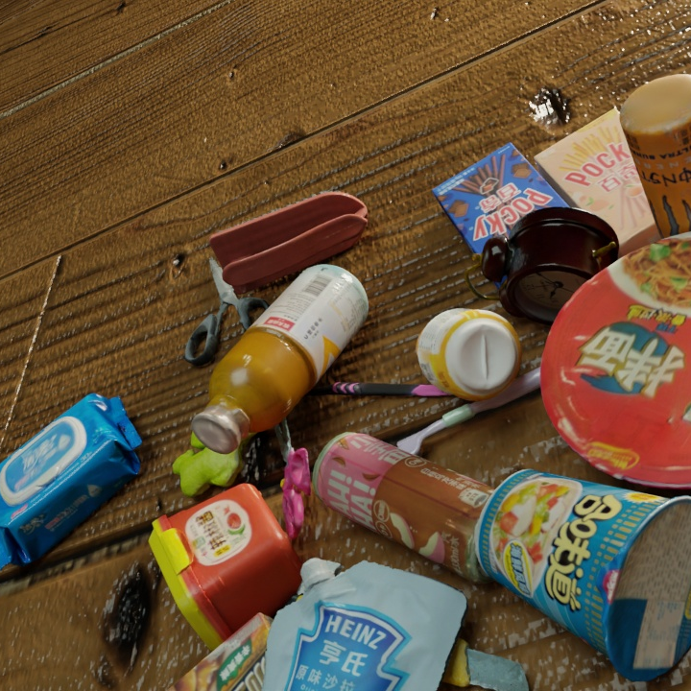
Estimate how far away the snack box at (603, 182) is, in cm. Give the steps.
Edge pixels: (574, 131), (642, 246)
Physical size across the line of sight ~ 10.9 cm
Size in pixels = sqrt((642 - 574)**2 + (246 - 131)**2) = 134 px
Focal length ~ 880 px
Distance from the camera = focal length * physical size / size in pixels = 880 * 10.9 / 134 = 71.6 cm
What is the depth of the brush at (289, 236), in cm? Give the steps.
Edge pixels: (221, 267), (367, 211)
Physical size across the line of sight ~ 14.6 cm
Size in pixels = sqrt((367 - 221)**2 + (267 - 211)**2) = 156 px
Distance from the camera = focal length * physical size / size in pixels = 880 * 14.6 / 156 = 82.4 cm
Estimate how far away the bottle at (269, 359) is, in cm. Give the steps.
Edge pixels: (354, 275), (204, 445)
Physical size across the line of sight ~ 17.7 cm
Size in pixels = sqrt((354 - 204)**2 + (445 - 275)**2) = 227 px
Distance from the camera = focal length * physical size / size in pixels = 880 * 17.7 / 227 = 68.6 cm
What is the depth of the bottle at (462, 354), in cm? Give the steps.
Edge pixels: (416, 352), (521, 352)
Physical size across the line of sight ~ 7.6 cm
Size in pixels = 521 - 416 = 105 px
Distance from the camera = focal length * physical size / size in pixels = 880 * 7.6 / 105 = 63.7 cm
